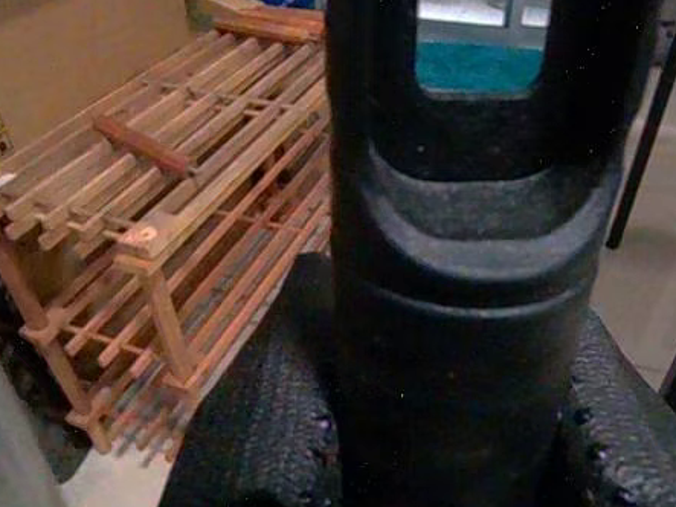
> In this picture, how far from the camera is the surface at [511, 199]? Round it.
Approx. 2 in.
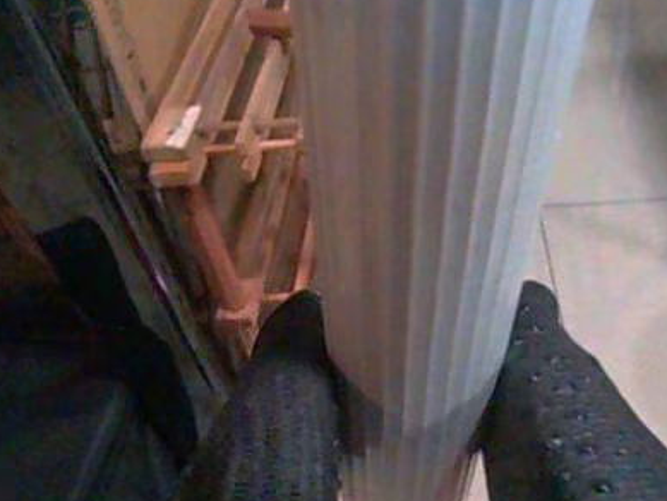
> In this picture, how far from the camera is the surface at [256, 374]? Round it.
Approx. 3 in.
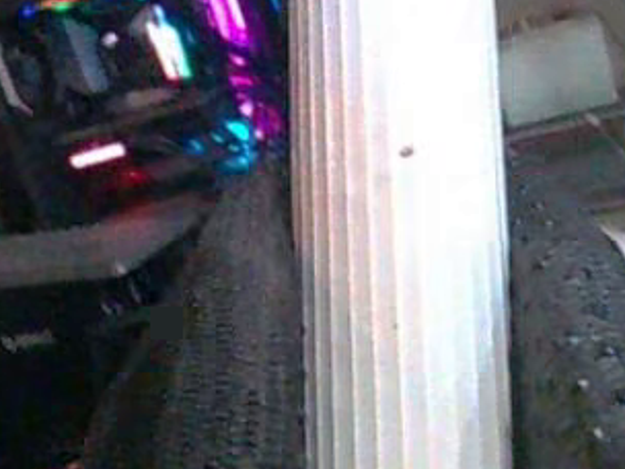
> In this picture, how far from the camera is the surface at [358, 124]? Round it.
Approx. 3 in.
